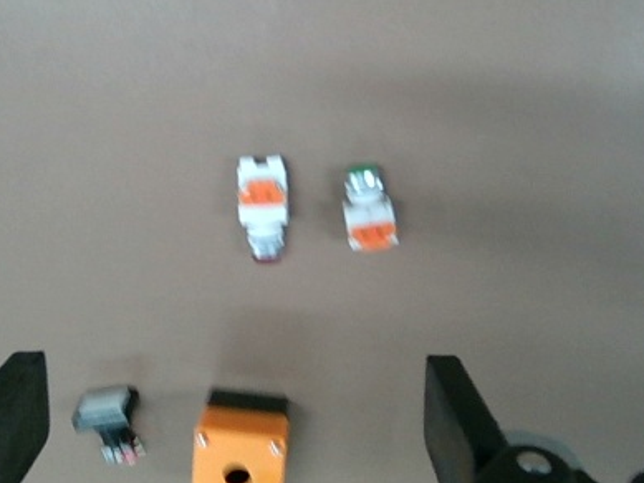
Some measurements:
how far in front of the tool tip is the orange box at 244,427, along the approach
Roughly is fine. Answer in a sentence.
The axial distance from the jaws to the orange box at 244,427 is 333 millimeters.

